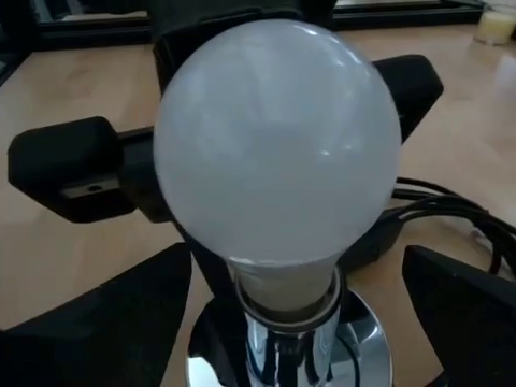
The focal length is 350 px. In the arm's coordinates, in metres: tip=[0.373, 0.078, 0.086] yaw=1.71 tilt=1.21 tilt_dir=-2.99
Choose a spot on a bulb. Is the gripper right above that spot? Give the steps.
Bulb: at (277, 133)
Spot straight below the gripper: (298, 254)
Error right in the picture ≈ -0.007 m
Error up in the picture ≈ -0.012 m (measured parallel to the ground, though from here the point appears above the landing spot)
Picture right, in the arm's axes = (cos(yaw), sin(yaw)) = (cos(1.71), sin(1.71)) = (-0.139, 0.990)
Picture up, in the arm's axes = (-sin(yaw), cos(yaw)) = (-0.990, -0.139)
Move = error right × picture right + error up × picture up = -0.007 × (-0.139, 0.990) + (-0.012) × (-0.990, -0.139) = (0.013, -0.005) m
Goal = tip + move = (0.373, 0.078) + (0.013, -0.005) = (0.386, 0.073) m
Length of the move = √(0.013² + (-0.005)²) = 0.014 m
Lined up (within 0.02 m)? 0.014 < 0.02, so yes
